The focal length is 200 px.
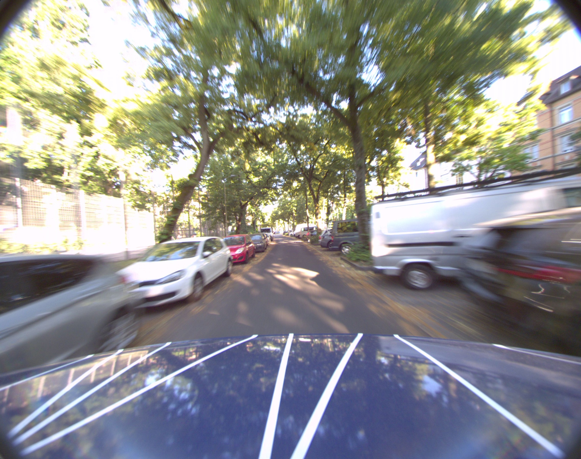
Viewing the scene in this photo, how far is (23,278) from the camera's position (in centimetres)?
194

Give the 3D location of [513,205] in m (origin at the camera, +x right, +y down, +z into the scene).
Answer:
(4.12, -0.49, 3.78)

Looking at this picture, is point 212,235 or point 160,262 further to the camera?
point 212,235

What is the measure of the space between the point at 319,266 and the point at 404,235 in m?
4.86

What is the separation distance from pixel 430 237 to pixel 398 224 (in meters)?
0.69

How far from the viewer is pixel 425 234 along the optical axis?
441cm

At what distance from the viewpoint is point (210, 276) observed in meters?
5.62

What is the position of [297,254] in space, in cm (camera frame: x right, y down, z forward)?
(42, 152, 1390)

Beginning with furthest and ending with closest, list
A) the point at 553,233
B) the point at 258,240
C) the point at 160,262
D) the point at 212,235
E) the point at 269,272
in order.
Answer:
1. the point at 212,235
2. the point at 258,240
3. the point at 269,272
4. the point at 160,262
5. the point at 553,233

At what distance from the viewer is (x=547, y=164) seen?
25877 millimetres

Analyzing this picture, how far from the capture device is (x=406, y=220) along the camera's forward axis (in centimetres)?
458

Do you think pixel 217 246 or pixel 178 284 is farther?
pixel 217 246

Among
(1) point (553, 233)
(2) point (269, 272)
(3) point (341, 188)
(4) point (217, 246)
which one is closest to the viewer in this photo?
(1) point (553, 233)

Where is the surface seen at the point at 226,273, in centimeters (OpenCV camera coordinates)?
(-225, 144, 707)

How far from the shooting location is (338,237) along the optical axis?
10863 millimetres

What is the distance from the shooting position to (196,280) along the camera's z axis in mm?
5042

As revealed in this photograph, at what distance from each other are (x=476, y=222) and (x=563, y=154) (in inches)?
1444

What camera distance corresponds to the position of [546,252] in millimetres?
1970

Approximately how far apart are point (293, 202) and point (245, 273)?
43.0 meters

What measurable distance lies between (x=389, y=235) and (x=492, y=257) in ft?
7.19

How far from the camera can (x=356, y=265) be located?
7940mm

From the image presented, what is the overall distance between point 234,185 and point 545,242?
69.0ft

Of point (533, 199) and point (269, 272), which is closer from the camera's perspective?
point (533, 199)
